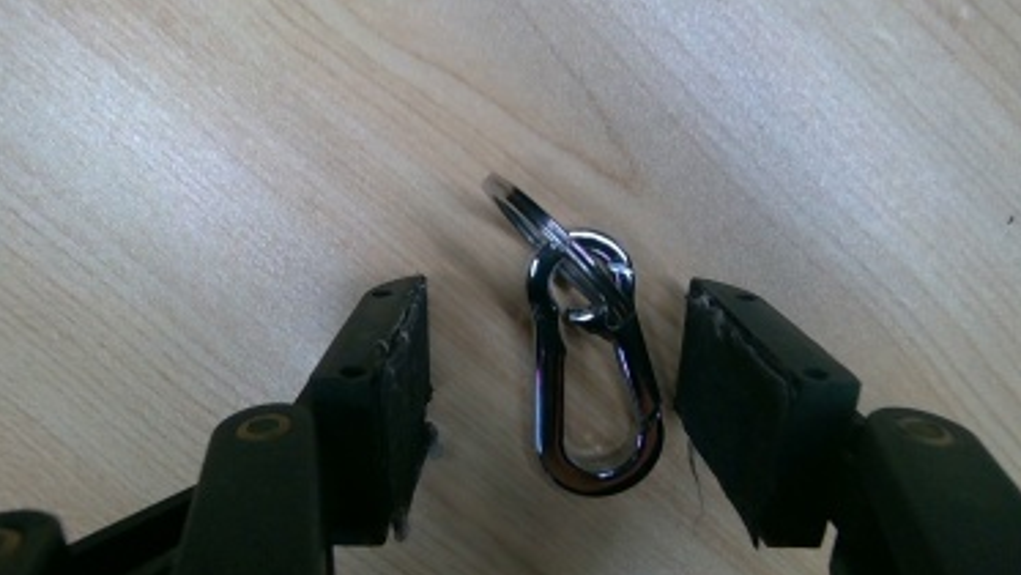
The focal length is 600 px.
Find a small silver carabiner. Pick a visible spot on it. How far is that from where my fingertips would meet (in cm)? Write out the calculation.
Where the fingertips would meet: at (555, 338), depth ≈ 11.2 cm
Small silver carabiner: at (584, 256), depth ≈ 10.4 cm
Ahead = object depth - fingertip depth = 10.4 - 11.2 = -0.8 cm
Right of the fingertips ≈ 0.4 cm
Down from the fingertips ≈ -1.5 cm
Total distance = sqrt(ahead^2 + right^2 + down^2) = sqrt((-0.8)^2 + 0.4^2 + (-1.5)^2) = 1.7 cm
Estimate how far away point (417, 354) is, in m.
0.086
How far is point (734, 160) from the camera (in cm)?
10.4
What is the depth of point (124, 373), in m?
0.108
